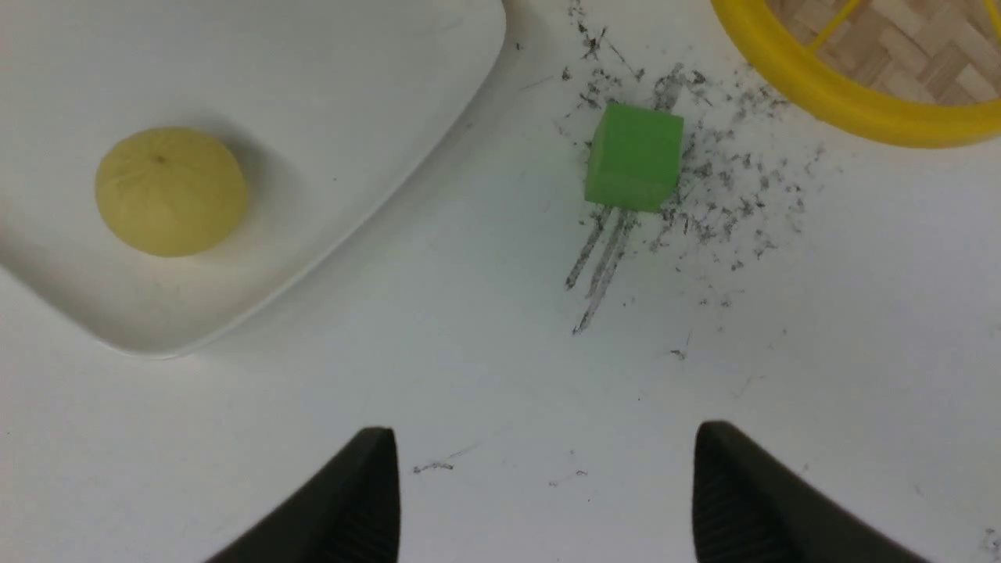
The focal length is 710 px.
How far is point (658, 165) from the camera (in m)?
0.31
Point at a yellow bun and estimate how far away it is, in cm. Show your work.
Location: (170, 191)
Opposite edges: (150, 129), (192, 255)
Size in the image = √((192 - 150)² + (255 - 129)²) = 133 px
Physical size ≈ 5.3 cm
Distance = focal length × physical size / size in the image = 710 × 5.3 / 133 = 28.3 cm
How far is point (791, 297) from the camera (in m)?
0.34
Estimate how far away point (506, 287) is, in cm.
32.6
